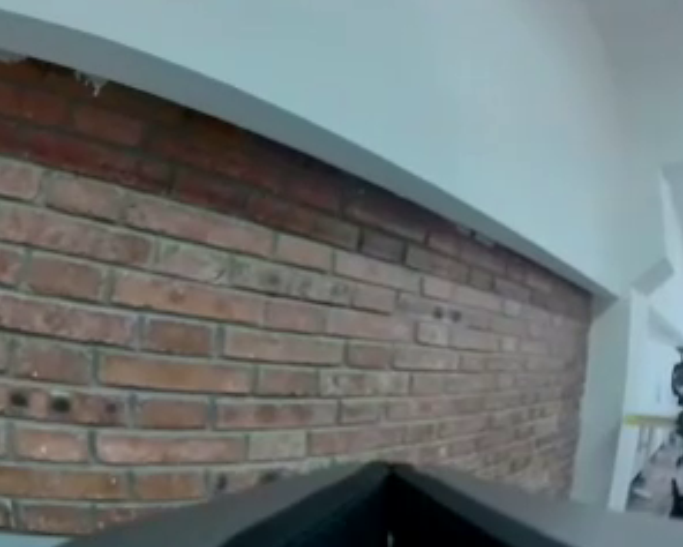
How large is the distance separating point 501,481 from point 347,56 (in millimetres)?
1226

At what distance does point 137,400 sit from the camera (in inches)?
18.25

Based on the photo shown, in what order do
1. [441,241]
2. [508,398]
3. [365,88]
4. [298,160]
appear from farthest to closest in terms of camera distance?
1. [508,398]
2. [441,241]
3. [298,160]
4. [365,88]

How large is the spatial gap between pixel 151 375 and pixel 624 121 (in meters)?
2.311

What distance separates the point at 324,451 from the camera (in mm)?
619

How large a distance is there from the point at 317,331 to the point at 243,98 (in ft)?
1.307

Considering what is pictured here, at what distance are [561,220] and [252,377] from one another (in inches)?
38.18

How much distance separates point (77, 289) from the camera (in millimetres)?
436

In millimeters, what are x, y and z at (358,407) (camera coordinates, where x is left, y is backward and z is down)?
(-31, -670, 268)

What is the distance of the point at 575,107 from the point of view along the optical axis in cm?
111.8

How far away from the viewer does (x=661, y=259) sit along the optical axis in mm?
1234

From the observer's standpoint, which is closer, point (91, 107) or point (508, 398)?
point (91, 107)

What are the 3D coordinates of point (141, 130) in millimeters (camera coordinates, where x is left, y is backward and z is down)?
(304, -491, -219)

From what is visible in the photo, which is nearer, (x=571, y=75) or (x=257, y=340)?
(x=257, y=340)

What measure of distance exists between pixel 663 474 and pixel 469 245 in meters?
3.865

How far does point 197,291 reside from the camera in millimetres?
527

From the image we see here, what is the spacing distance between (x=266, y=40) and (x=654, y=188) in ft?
6.102

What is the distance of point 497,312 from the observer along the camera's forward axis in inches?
37.52

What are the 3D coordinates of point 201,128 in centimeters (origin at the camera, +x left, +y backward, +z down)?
(22.8, -54.2, -23.6)

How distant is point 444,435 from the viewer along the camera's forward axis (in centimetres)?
80.5

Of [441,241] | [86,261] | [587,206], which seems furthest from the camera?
[587,206]

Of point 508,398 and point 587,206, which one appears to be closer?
point 508,398

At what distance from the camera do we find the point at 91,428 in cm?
42.3
